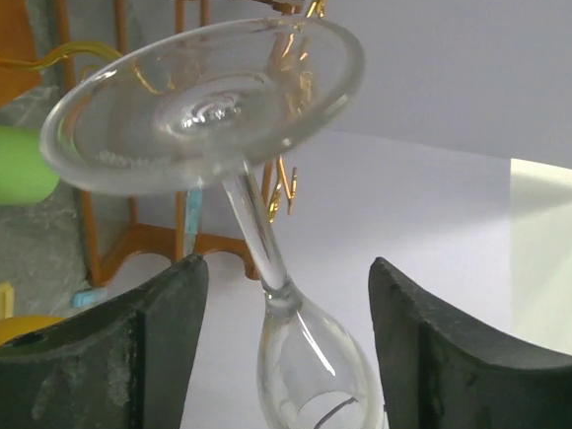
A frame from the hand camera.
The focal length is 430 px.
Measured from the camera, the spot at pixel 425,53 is 77 centimetres away.
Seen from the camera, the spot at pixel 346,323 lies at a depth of 89 centimetres.
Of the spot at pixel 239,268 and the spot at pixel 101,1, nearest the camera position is the spot at pixel 101,1.
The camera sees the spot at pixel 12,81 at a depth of 46 centimetres.
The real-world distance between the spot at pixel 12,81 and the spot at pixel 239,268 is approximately 56 centimetres.
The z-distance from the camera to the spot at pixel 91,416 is 7 centimetres.
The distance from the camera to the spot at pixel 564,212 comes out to 107 centimetres.
